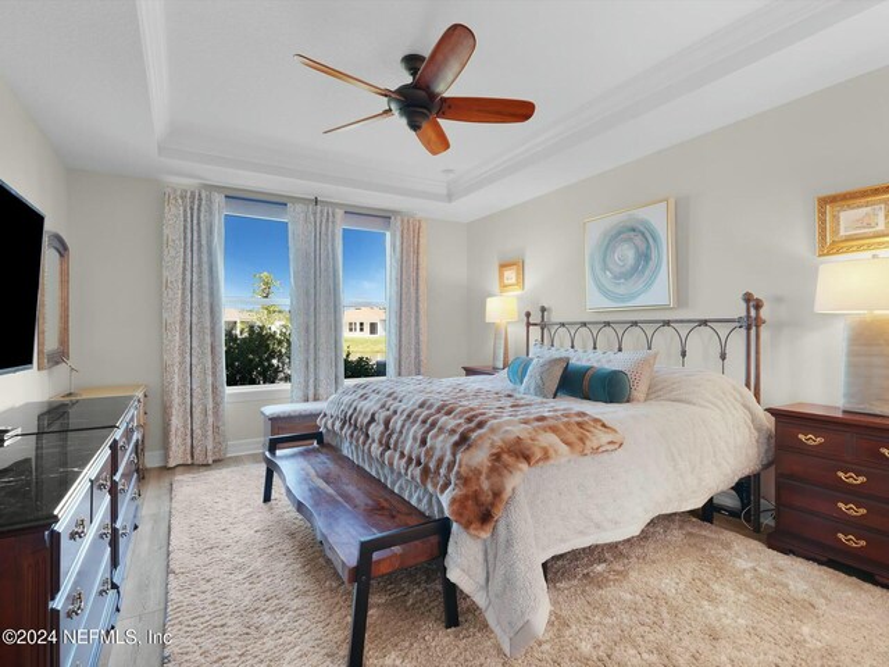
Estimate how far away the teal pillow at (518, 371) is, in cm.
356.1
